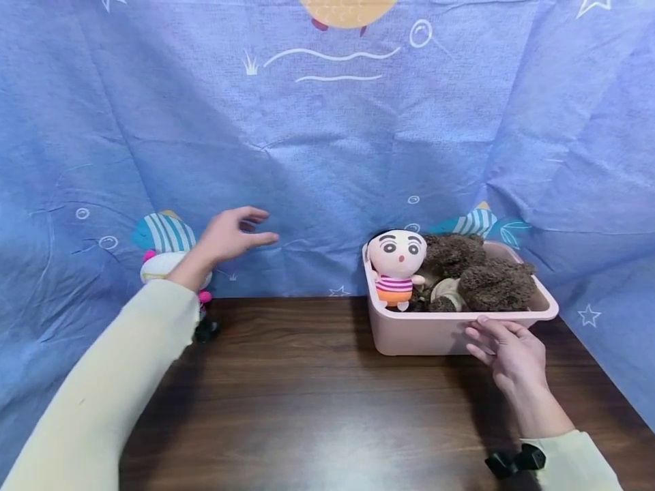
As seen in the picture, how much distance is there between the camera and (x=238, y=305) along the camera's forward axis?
0.746 metres

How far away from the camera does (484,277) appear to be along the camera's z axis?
51.2 cm

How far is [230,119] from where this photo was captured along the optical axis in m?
0.455

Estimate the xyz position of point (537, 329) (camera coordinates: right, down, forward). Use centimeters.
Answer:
(47.7, 21.3, 72.2)

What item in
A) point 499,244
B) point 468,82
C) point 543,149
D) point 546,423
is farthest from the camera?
point 499,244

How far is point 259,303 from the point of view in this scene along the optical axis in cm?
75.9

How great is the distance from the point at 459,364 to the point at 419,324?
0.166 metres

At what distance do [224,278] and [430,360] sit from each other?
0.476 meters

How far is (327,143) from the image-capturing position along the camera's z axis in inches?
20.48

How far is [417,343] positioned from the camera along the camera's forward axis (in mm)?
599

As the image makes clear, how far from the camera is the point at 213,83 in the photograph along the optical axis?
1.362 ft

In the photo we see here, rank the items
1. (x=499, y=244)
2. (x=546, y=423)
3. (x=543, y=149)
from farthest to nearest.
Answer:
(x=499, y=244), (x=543, y=149), (x=546, y=423)

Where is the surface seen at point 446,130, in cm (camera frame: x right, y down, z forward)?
(18.7, -20.2, 50.1)

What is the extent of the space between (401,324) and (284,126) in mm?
416

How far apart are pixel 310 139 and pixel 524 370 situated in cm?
48.5

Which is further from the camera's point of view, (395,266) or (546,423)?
(395,266)

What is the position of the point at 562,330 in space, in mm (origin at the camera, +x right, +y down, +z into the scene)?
(524, 212, 710)

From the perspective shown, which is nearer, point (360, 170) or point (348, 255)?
point (360, 170)

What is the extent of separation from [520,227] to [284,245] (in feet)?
1.587

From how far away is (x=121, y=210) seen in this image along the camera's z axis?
60.2cm

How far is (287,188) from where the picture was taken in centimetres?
55.2

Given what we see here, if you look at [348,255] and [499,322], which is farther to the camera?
[348,255]

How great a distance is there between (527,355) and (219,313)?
0.595 metres
